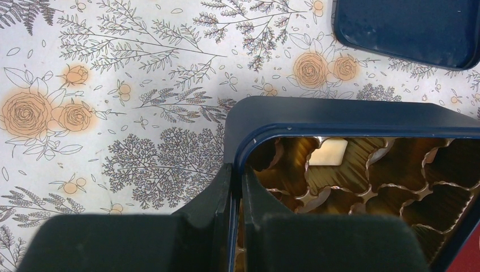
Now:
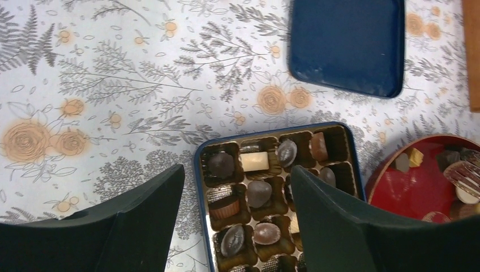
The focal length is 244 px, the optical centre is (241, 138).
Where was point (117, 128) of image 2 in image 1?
[127, 100]
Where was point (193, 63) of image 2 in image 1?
[216, 22]
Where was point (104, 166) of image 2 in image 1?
[113, 145]
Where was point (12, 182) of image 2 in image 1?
[14, 159]
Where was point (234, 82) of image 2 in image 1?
[265, 47]
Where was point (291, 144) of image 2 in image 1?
hidden
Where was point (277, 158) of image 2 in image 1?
hidden
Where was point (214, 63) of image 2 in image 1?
[242, 23]
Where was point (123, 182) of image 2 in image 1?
[134, 163]
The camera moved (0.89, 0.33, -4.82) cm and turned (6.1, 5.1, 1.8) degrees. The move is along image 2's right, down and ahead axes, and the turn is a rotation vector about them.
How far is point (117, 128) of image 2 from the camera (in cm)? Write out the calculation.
Match in image 1: (127, 100)
Lens distortion: small
Corrected for the turn = (127, 100) rotated by (-6.1, -5.1, -1.8) degrees = (100, 129)
Shift in x = 100 - 117 = -17 px
Pixels from centre = 100 - 241 = -141 px
Depth = (focal length * move right - pixels from centre * move ahead) / shift = (244 * 0.89 - (-141) * (-4.82)) / (-17) = (217.16 - 679.62) / (-17) = -462.46 / (-17) = 27.2 cm
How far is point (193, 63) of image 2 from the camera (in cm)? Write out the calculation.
Match in image 1: (216, 22)
Lens distortion: small
Corrected for the turn = (216, 22) rotated by (-6.1, -5.1, -1.8) degrees = (192, 52)
Shift in y = 52 - 63 = -11 px
Pixels from centre = 52 - 138 = -86 px
Depth = (focal length * move down - pixels from centre * move ahead) / shift = (244 * 0.33 - (-86) * (-4.82)) / (-11) = (80.52 - 414.52) / (-11) = -334 / (-11) = 30.4 cm
